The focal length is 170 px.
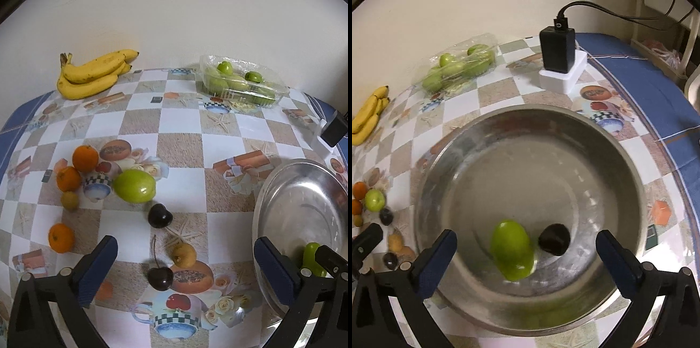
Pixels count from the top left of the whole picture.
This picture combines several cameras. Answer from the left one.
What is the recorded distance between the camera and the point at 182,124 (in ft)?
0.852

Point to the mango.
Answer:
[313, 258]

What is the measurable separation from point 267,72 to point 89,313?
0.571 metres

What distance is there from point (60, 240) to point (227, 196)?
8.44 inches

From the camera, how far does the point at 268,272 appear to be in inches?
2.93

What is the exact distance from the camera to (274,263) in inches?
2.75

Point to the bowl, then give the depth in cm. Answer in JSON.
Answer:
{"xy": [302, 193], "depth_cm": 19.6}

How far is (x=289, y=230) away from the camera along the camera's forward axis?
17.2 centimetres

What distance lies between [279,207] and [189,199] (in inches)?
4.93

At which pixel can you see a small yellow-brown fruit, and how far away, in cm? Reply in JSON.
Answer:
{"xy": [184, 255], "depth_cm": 14.7}

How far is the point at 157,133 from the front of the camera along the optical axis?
252 mm

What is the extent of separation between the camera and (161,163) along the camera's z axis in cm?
22.6

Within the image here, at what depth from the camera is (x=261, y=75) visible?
312 millimetres

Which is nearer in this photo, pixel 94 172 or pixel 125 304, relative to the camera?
pixel 125 304

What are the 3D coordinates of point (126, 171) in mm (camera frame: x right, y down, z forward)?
(-56, -3, 187)

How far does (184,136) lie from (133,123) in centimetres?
9.2

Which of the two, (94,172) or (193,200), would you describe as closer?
(193,200)

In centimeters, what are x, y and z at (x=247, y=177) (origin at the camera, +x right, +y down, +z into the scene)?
(10.2, 0.3, 21.3)

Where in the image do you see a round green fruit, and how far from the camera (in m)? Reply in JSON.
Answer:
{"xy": [135, 185], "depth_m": 0.176}

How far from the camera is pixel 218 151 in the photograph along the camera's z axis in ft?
0.764

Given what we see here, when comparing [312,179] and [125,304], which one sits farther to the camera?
[312,179]
